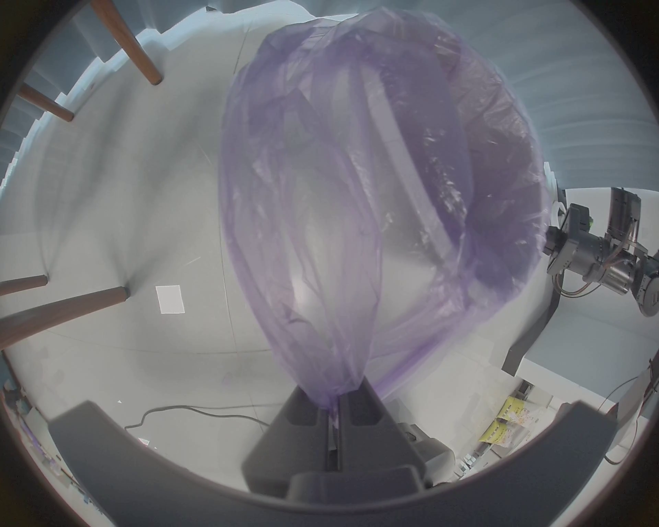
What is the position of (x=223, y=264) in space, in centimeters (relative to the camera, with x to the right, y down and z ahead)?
(-16.9, 0.0, 25.6)

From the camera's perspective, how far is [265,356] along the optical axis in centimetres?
29.9

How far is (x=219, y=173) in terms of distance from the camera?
0.753ft

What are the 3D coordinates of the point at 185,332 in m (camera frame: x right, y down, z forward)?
(-0.258, 0.123, 0.252)

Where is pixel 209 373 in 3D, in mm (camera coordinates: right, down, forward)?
(-235, 214, 273)

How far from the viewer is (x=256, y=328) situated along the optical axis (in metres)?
0.287

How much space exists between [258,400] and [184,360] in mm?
176

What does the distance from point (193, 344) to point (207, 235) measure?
0.662 feet

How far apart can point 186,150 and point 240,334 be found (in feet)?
1.066

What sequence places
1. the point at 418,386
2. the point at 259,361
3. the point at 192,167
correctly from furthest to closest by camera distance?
the point at 418,386
the point at 259,361
the point at 192,167

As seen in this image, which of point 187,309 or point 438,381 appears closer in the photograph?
point 187,309

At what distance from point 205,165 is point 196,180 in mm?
28

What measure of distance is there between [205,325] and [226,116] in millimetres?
348

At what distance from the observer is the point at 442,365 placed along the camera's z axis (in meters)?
0.444

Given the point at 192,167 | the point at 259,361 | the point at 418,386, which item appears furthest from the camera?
the point at 418,386

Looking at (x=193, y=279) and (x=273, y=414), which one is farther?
(x=273, y=414)

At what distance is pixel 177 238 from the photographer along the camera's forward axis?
22.8 cm

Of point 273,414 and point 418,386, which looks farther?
point 418,386

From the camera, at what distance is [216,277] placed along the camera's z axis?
256 millimetres

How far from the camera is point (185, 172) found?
0.697ft

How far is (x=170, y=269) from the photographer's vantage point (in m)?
0.231

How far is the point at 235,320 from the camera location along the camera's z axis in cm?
27.5

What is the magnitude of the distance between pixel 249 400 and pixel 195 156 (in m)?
0.472
